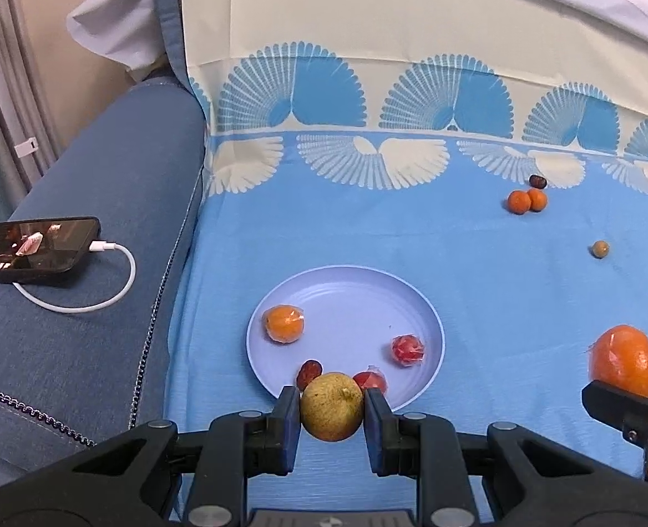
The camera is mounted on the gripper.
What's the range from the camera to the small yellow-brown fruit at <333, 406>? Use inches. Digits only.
5.0
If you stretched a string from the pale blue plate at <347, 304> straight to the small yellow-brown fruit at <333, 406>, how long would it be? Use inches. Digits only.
13.3
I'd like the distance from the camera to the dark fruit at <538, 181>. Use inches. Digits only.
25.5
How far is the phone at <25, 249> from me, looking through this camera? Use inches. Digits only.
11.6
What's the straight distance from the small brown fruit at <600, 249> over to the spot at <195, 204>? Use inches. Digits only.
24.4
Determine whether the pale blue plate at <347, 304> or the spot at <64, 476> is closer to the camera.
spot at <64, 476>
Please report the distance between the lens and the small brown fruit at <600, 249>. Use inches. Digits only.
20.4
